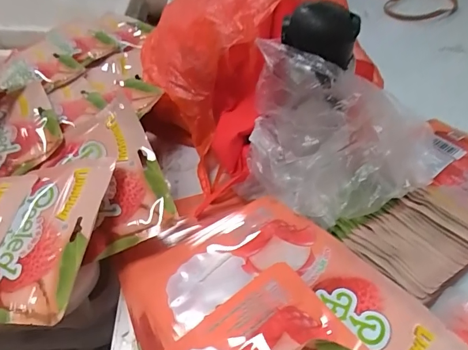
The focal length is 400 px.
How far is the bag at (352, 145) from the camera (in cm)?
39.3
